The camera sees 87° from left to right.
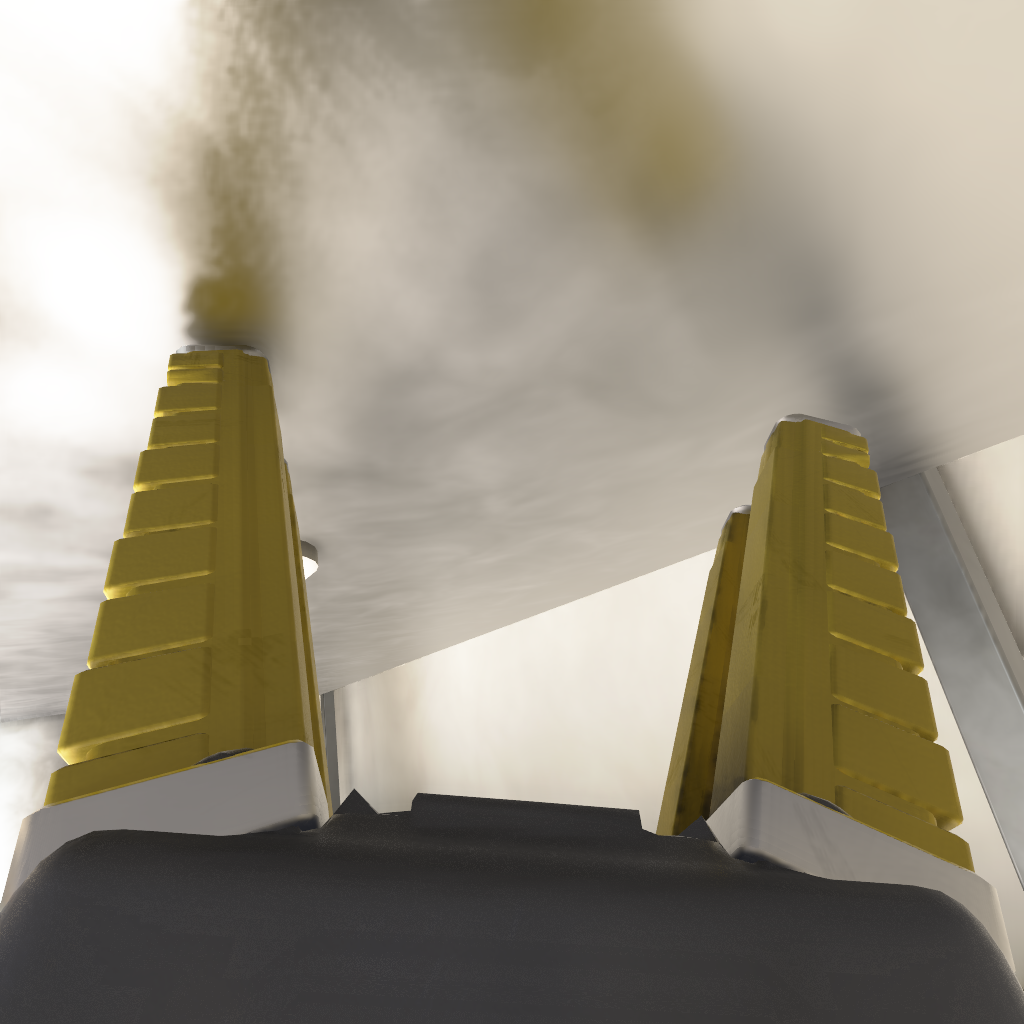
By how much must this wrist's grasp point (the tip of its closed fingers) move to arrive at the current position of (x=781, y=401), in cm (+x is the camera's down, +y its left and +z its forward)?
(-2.6, -10.0, 6.0)

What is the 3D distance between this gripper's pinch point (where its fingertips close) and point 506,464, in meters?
0.072

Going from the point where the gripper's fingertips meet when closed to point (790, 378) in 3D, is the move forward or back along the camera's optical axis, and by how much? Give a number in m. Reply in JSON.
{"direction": "forward", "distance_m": 0.043}

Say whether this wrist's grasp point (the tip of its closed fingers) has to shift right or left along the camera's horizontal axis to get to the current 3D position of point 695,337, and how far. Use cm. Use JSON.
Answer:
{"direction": "right", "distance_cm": 5.1}

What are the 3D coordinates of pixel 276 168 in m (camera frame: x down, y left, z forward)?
(-0.056, 0.039, 0.089)

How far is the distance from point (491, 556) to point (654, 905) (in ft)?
1.016

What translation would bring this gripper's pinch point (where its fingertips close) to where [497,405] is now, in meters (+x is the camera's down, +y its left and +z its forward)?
(-0.018, 0.007, 0.027)

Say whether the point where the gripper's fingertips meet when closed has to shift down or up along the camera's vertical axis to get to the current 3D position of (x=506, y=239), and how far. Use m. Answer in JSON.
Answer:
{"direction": "up", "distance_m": 0.039}

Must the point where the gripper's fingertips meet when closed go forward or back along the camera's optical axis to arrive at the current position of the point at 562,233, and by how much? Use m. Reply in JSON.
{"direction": "back", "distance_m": 0.035}

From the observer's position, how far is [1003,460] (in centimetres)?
48.1

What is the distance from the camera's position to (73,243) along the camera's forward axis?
0.095m

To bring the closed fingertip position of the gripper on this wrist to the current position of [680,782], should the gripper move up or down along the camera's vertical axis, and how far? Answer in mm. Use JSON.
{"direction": "down", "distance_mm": 63}

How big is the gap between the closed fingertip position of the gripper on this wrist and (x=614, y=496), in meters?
0.144

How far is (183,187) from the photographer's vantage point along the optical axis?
0.089 metres

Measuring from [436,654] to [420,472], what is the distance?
4.231 ft

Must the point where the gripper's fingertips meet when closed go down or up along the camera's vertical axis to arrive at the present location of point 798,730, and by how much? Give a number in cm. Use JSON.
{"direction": "down", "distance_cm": 4.4}

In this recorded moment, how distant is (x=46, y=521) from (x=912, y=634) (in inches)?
10.15

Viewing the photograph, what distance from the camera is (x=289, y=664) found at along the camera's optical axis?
6.7 centimetres

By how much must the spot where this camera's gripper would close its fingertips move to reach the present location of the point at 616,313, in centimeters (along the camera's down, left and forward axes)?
(-3.5, -2.5, -0.7)

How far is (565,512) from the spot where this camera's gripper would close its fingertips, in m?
0.150
